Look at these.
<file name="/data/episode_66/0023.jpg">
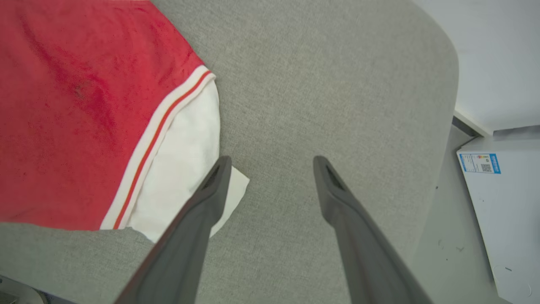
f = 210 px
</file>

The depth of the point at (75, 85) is 0.166 m.
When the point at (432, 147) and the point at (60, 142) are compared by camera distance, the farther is the point at (432, 147).
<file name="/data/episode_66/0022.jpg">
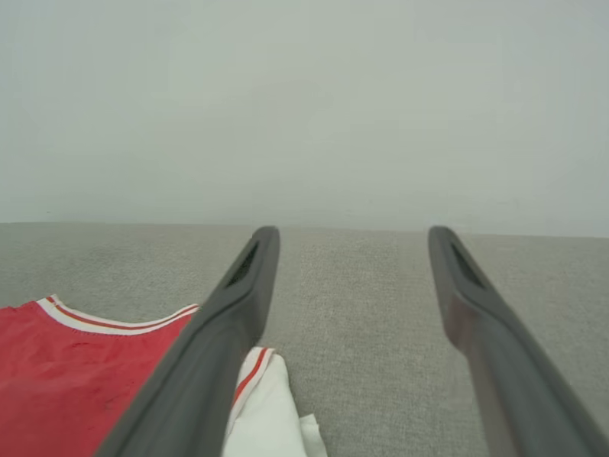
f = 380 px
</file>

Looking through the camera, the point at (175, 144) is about 0.674 m away.
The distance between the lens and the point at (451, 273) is 0.083 m.
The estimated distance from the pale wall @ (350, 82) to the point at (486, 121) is 0.212 m.
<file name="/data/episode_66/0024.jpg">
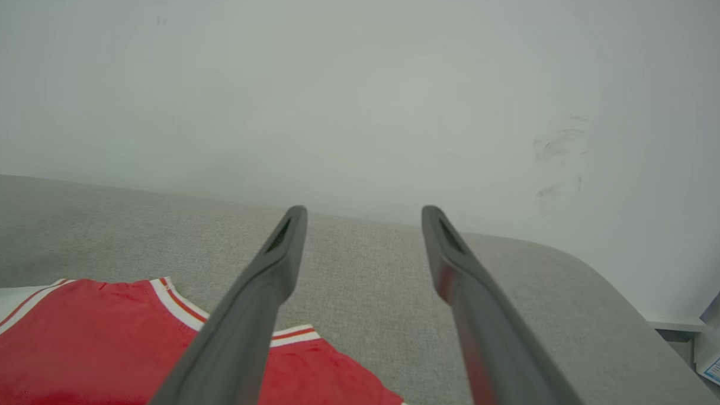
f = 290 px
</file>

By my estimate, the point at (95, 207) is 0.376 m from the camera.
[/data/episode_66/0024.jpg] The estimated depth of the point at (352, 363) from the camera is 0.213 m.
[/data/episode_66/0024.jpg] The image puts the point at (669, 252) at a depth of 0.602 m.
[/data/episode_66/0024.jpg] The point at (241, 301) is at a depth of 0.069 m.
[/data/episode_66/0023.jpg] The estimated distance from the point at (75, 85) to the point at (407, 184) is 0.365 m.
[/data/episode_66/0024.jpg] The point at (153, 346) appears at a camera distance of 0.205 m.
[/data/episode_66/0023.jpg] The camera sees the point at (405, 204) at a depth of 0.255 m.
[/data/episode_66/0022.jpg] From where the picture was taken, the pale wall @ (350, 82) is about 0.549 m away.
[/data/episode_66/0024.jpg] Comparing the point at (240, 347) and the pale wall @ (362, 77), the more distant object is the pale wall @ (362, 77).
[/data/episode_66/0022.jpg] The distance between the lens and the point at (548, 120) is 0.495 m.
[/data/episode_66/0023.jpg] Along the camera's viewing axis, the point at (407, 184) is 0.257 m out.
